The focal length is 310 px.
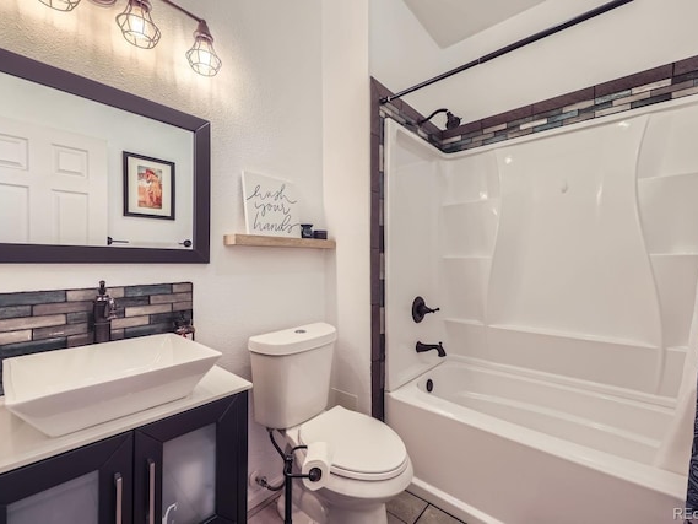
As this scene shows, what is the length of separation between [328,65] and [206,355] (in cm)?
181

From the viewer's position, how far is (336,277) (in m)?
1.89

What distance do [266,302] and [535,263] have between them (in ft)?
5.69

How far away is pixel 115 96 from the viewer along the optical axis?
114 centimetres

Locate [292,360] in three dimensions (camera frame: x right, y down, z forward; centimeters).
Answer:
(-25, 44, 140)

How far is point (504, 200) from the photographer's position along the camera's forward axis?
212cm

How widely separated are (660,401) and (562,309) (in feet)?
2.07

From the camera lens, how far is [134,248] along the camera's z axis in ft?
3.90

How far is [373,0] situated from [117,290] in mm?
1947

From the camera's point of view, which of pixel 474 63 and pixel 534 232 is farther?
pixel 534 232

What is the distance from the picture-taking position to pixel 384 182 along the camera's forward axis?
177 cm

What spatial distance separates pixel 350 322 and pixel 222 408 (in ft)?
3.11

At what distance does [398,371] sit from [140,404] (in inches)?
53.0

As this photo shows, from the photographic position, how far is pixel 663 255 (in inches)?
63.3

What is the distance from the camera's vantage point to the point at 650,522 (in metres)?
1.02

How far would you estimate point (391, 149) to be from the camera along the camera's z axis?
180 cm

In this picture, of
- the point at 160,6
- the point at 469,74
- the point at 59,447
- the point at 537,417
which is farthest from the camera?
the point at 469,74

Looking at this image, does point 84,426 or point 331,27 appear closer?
point 84,426

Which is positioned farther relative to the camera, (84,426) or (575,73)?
(575,73)

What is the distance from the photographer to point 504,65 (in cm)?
218

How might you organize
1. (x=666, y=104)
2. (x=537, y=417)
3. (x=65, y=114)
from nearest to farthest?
(x=65, y=114) < (x=666, y=104) < (x=537, y=417)

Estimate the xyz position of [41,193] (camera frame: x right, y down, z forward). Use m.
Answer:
(-0.97, -0.22, 1.02)

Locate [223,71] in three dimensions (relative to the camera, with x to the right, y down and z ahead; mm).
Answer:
(-578, -883, 1458)
